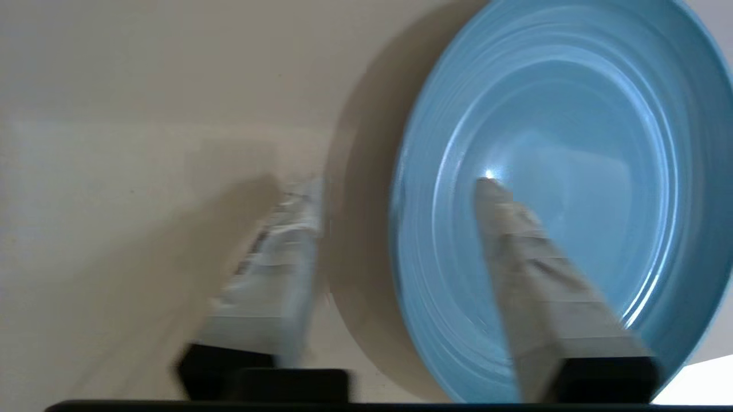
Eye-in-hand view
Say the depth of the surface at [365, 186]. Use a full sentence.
In this image, the depth of the surface at [365, 186] is roughly 145 millimetres.
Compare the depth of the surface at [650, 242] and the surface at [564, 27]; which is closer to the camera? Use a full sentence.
Looking at the surface at [650, 242] and the surface at [564, 27], what sits nearer the lens is the surface at [564, 27].
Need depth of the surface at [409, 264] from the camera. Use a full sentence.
Along the camera's viewing axis, the surface at [409, 264] is 155 millimetres out.
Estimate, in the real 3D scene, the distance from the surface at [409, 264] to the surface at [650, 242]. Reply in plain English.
Straight-line distance, the surface at [409, 264] to the surface at [650, 242]: 141 millimetres.
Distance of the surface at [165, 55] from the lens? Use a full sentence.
From the viewpoint of this photo, the surface at [165, 55] is 112 millimetres away.
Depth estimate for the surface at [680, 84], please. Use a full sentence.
The camera is separated from the surface at [680, 84] by 176 millimetres.
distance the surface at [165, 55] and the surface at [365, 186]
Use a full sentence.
The segment joining the surface at [165, 55] and the surface at [365, 186] has a length of 79 millimetres.
